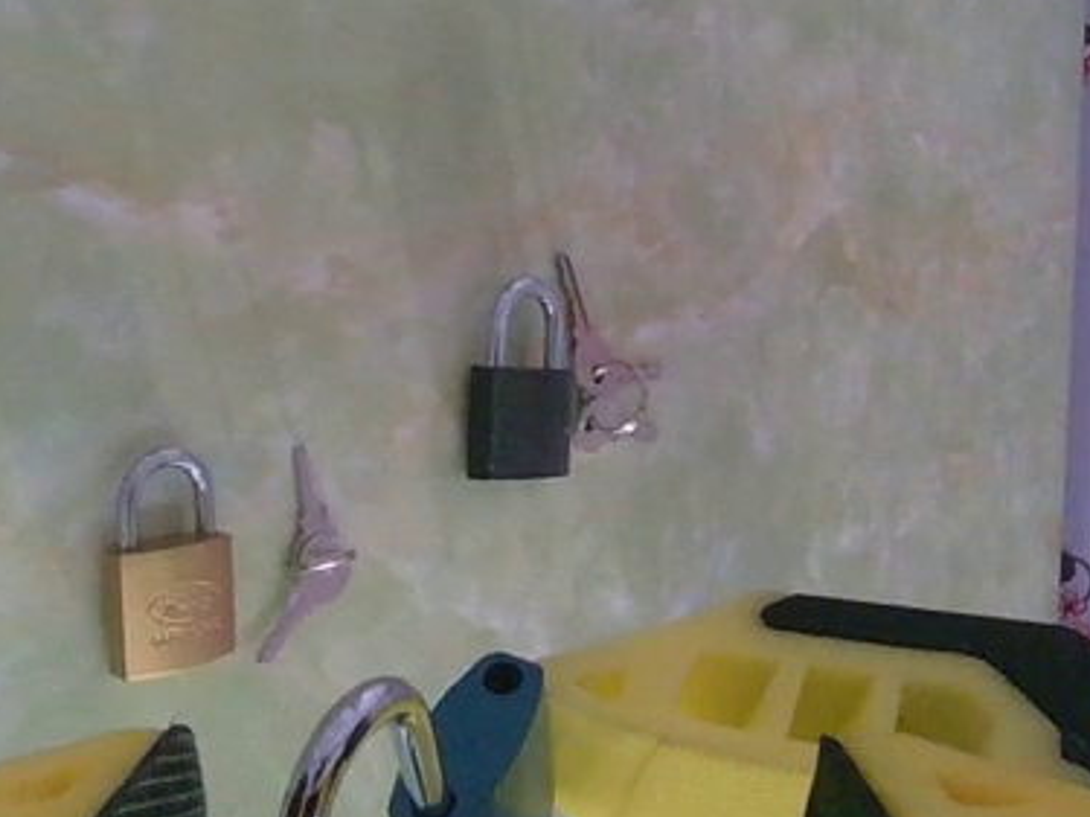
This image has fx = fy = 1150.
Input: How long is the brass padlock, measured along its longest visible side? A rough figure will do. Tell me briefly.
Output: Somewhere around 4 cm.
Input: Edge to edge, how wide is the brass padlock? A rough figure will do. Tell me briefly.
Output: Approximately 2 cm.
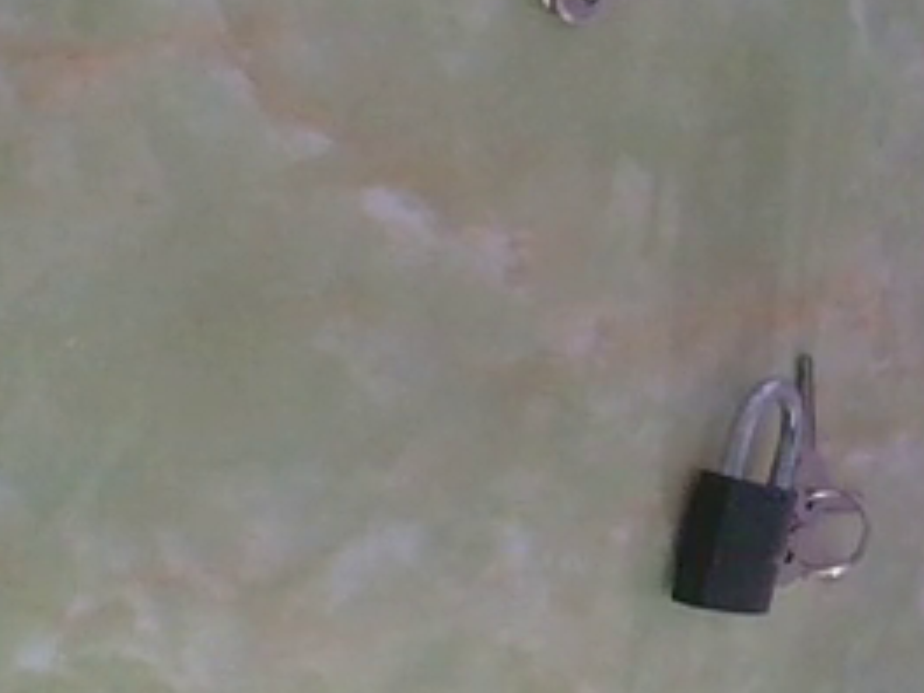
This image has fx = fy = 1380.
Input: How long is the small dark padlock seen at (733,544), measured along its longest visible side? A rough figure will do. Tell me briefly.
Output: Somewhere around 5 cm.
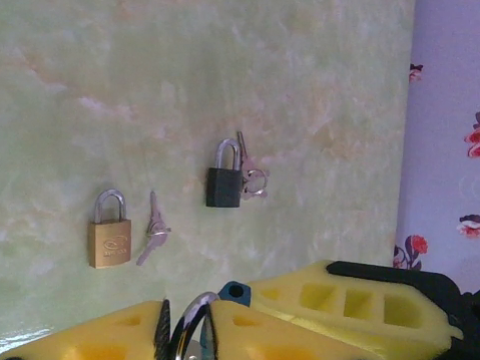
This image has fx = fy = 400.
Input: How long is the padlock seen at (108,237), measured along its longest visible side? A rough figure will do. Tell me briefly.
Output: Somewhere around 4 cm.
